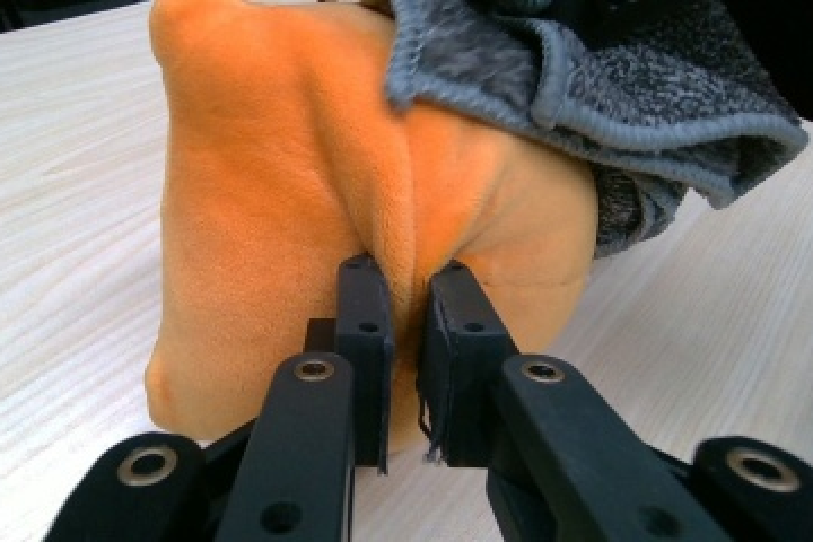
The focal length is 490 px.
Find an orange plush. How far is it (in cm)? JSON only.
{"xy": [317, 177], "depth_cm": 10.1}
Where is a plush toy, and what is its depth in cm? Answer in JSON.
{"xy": [427, 138], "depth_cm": 11.7}
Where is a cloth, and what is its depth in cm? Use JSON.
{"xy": [656, 105], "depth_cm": 11.9}
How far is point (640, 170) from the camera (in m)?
0.13
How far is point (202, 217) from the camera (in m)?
0.11
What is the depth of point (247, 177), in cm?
10.3
